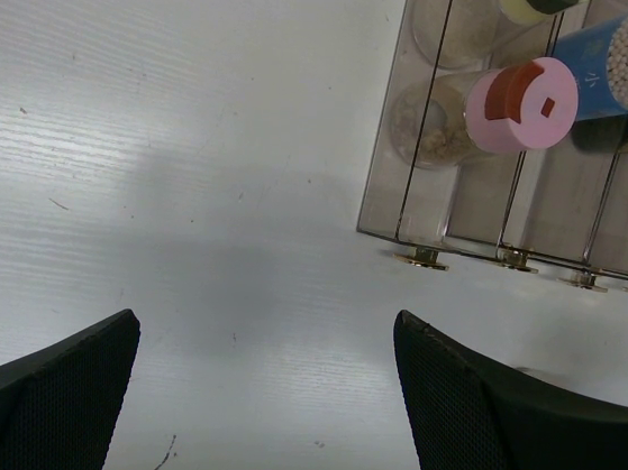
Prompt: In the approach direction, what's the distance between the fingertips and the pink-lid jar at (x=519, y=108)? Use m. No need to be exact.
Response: 0.13

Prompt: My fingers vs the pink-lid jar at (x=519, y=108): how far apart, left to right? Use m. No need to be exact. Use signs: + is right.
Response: 0.13

